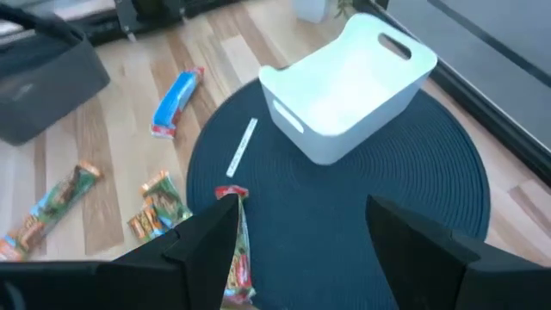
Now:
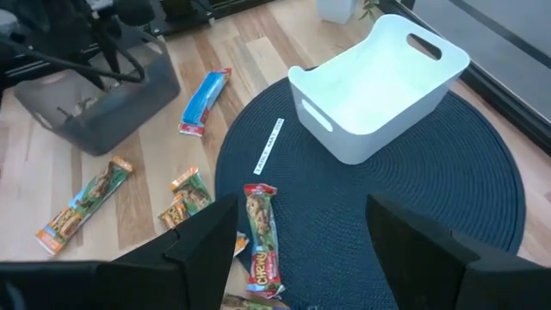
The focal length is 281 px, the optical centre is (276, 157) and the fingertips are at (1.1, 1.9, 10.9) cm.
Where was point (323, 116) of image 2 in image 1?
[294, 117]
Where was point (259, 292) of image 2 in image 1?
[229, 296]
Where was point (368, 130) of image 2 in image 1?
[338, 131]
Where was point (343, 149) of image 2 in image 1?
[315, 150]
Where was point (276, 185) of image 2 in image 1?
[248, 187]
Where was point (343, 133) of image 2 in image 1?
[313, 134]
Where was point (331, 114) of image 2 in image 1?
[301, 116]
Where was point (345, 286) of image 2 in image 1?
[318, 288]
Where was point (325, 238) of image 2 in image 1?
[298, 240]
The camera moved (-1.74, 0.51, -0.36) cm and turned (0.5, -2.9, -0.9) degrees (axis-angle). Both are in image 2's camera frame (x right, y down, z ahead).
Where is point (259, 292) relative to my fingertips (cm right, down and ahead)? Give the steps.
Match in image 1: (229, 296)
Lens distortion: small
Corrected for the turn = (229, 296) rotated by (-0.5, 2.9, 0.9) degrees = (241, 297)
Disparity in x = 241 - 259 = -18 px
Pixels from centre = 241 - 276 = -35 px
Depth = (focal length * move right - pixels from centre * move ahead) / disparity = (281 * (-1.74) - (-35) * (-0.36)) / (-18) = (-488.94 - 12.6) / (-18) = -501.54 / (-18) = 27.9 cm
Right of the camera = (x - centre x) * depth / focal length = (259 - 276) * 27.9 / 281 = -1.7 cm
Down from the camera = (y - centre y) * depth / focal length = (292 - 157) * 27.9 / 281 = 13.4 cm
Offset = (right, down, depth) - fingertips = (-1.7, 13.4, 27.9) - (1.1, 1.9, 10.9) = (-2.8, 11.5, 17.0) cm
If I closed now, would that point be between the fingertips? no
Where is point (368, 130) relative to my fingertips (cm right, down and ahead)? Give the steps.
Match in image 1: (338, 131)
Lens distortion: small
Corrected for the turn = (338, 131) rotated by (-0.5, 2.9, 0.9) degrees = (353, 134)
Disparity in x = 353 - 368 = -15 px
Pixels from centre = 353 - 276 = 77 px
Depth = (focal length * move right - pixels from centre * move ahead) / disparity = (281 * (-1.74) - 77 * (-0.36)) / (-15) = (-488.94 - (-27.72)) / (-15) = -461.22 / (-15) = 30.7 cm
Right of the camera = (x - centre x) * depth / focal length = (368 - 276) * 30.7 / 281 = 10.1 cm
Down from the camera = (y - centre y) * depth / focal length = (130 - 157) * 30.7 / 281 = -2.9 cm
Offset = (right, down, depth) - fingertips = (10.1, -2.9, 30.7) - (1.1, 1.9, 10.9) = (9.0, -4.8, 19.8) cm
If I closed now, would that point be between the fingertips? no
